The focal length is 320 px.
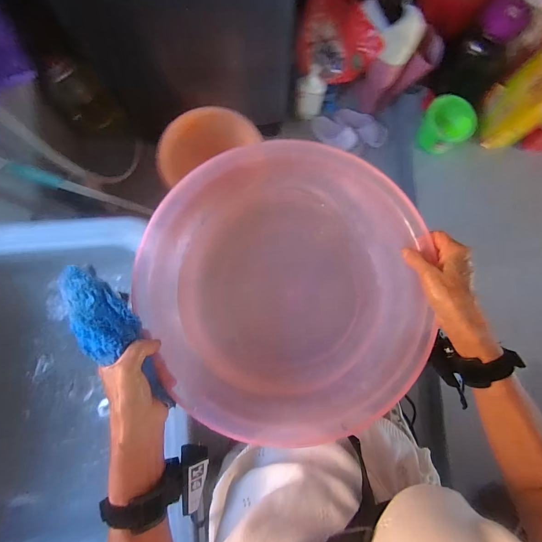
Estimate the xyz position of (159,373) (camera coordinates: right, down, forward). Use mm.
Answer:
(-120, 115, 362)

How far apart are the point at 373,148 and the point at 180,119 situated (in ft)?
2.441

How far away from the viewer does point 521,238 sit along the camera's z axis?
174.7 cm

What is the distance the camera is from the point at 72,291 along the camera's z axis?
0.325 metres

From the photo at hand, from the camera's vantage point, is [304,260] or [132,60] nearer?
[304,260]

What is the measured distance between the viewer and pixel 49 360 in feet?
2.246

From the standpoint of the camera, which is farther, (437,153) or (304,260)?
(437,153)

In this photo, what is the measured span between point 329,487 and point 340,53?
4.278 ft

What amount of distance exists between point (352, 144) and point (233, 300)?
3.628 feet

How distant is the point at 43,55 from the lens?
0.985 m

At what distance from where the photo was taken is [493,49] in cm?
107.4

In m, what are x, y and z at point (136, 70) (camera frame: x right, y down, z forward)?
(-0.422, -0.637, 1.130)

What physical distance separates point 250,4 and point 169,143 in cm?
48.0

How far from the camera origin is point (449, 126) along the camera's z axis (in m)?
1.180

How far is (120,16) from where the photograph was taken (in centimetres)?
101.7

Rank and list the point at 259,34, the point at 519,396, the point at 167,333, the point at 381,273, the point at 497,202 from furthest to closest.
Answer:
1. the point at 497,202
2. the point at 259,34
3. the point at 381,273
4. the point at 167,333
5. the point at 519,396

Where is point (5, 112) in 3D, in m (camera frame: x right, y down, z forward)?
(-0.618, -0.365, 0.845)

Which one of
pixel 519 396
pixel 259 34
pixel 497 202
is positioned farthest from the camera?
pixel 497 202

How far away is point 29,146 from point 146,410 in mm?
890

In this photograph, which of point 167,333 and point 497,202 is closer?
point 167,333

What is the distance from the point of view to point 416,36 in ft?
3.315

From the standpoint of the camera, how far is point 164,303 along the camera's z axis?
0.418 metres

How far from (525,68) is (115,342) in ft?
4.606
